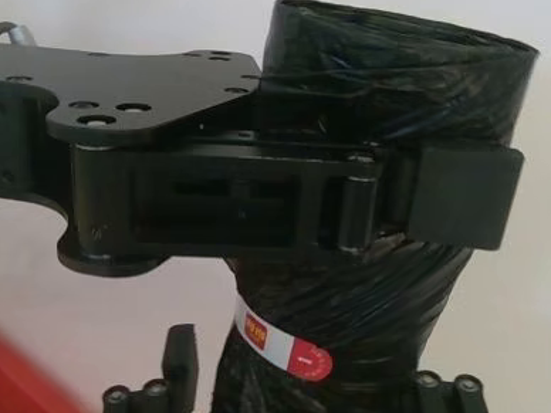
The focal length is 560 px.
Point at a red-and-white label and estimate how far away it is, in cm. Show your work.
Pixel: (283, 342)
Edges: (235, 318), (327, 374)
Size in the image = sqrt((327 - 235)**2 + (374 - 318)**2) = 108 px
Physical size ~ 2.8 cm
Distance from the camera = focal length * physical size / size in the image = 560 * 2.8 / 108 = 14.5 cm
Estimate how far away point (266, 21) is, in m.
0.27
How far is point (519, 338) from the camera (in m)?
0.25
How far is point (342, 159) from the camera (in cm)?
9.3
